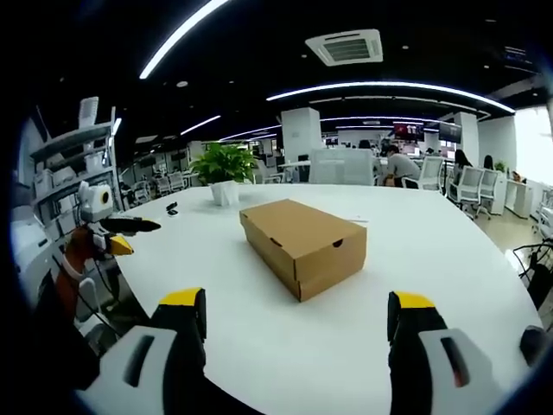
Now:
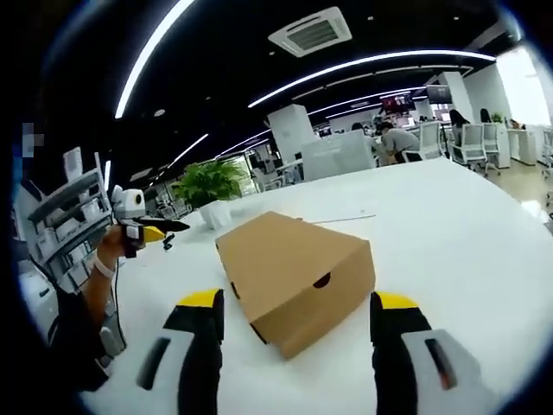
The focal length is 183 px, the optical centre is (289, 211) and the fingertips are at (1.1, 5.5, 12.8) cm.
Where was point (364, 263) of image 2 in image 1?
[362, 242]
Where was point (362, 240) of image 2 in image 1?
[362, 227]
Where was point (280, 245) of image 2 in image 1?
[303, 221]
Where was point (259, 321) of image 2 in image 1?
[299, 259]
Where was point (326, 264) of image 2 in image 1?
[338, 235]
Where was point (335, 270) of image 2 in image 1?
[345, 239]
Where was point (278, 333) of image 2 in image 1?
[306, 272]
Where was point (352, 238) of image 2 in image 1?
[355, 224]
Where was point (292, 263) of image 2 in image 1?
[315, 232]
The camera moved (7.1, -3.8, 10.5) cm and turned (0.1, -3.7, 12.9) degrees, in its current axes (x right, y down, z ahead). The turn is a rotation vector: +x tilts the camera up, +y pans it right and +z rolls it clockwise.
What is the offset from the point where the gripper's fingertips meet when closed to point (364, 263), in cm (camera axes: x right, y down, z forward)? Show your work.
In image 1: (362, 242)
Lens distortion: too large to triangulate
Depth ≈ 19.7 cm
Right of the camera ≈ 8.8 cm
Down from the camera ≈ 6.2 cm
Offset = (right, down, depth) − fingertips = (8.8, 6.2, 19.7) − (1.1, 5.5, 12.8) = (7.7, 0.7, 6.9) cm
Would the fingertips close on that exact spot? no
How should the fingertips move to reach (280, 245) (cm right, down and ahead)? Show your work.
In image 1: (303, 221)
Lens distortion: small
Without the rotation = (303, 221) rotated by (-0.1, 3.7, -12.9) degrees = (317, 217)
Parallax in x = 317 − 280 = 37 px
Pixels from centre = 317 − 289 = 28 px
Depth = (focal length × move right − pixels from centre × move ahead) ÷ parallax = (183 × 7.1 − 28 × 10.5) ÷ 37 = (1299.3 − 294) ÷ 37 = 1005.3 ÷ 37 = 27.2 cm
Right of the camera ≈ -1.5 cm
Down from the camera ≈ 5.1 cm
Offset = (right, down, depth) − fingertips = (-1.5, 5.1, 27.2) − (1.1, 5.5, 12.8) = (-2.6, -0.4, 14.4) cm
Would the fingertips close on that exact spot? no
